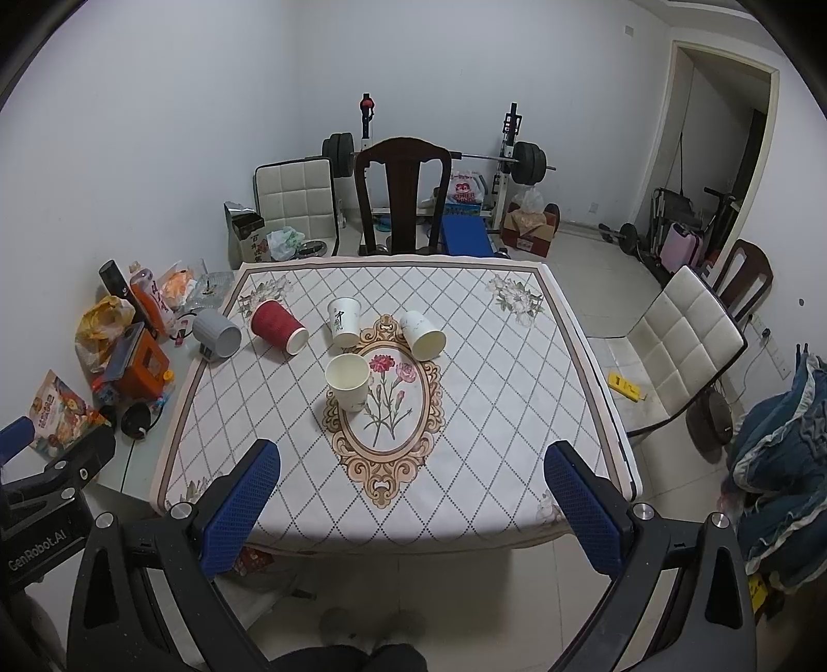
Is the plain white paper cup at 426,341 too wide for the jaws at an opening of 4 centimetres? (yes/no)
Yes.
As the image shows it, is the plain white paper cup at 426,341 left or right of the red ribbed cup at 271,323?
right
